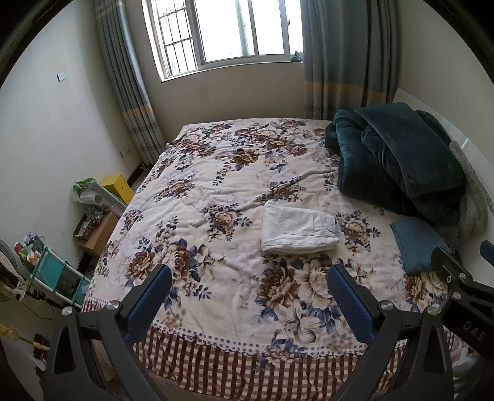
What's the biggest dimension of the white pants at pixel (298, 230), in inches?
about 12.7 in
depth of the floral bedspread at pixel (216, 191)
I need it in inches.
about 40.3 in
